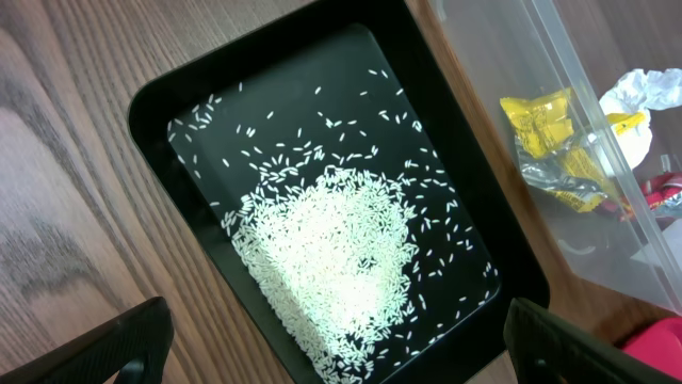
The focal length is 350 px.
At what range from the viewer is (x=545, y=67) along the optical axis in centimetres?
20.2

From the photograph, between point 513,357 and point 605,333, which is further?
point 605,333

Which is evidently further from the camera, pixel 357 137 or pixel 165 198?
pixel 357 137

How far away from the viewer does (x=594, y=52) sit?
310 millimetres

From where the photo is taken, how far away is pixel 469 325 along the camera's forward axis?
0.28m

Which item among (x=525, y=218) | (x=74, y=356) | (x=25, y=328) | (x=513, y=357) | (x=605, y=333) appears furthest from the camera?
(x=605, y=333)

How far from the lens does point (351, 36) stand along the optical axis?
253mm

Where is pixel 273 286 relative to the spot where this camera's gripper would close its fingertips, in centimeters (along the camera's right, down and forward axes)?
(-4.7, 3.1, 14.7)

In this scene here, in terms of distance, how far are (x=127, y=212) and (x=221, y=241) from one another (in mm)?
63

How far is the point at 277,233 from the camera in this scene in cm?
24.3

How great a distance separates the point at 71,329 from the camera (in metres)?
0.22

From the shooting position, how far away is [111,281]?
22.4cm

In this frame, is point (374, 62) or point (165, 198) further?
point (374, 62)

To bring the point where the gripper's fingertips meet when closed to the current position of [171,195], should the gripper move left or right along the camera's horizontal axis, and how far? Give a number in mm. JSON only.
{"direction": "left", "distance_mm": 96}

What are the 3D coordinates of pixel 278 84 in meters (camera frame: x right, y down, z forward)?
(-0.044, -0.076, 0.243)

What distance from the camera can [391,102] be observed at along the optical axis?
262 millimetres

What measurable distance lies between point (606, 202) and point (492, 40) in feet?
0.42

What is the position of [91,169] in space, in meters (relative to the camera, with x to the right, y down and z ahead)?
(-0.160, -0.015, 0.219)

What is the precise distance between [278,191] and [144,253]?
97mm

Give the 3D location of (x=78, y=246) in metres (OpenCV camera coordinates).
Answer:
(-0.168, 0.034, 0.219)

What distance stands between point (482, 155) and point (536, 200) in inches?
3.69

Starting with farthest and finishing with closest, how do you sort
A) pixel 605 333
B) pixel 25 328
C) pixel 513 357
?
pixel 605 333
pixel 25 328
pixel 513 357

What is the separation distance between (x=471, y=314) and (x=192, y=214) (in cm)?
22.7

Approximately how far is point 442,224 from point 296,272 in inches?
4.71

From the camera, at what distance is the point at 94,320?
8.74 inches

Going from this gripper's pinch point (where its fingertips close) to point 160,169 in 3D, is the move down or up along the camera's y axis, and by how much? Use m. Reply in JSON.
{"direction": "up", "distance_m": 0.048}

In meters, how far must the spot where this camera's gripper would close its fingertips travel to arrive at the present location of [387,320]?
0.18
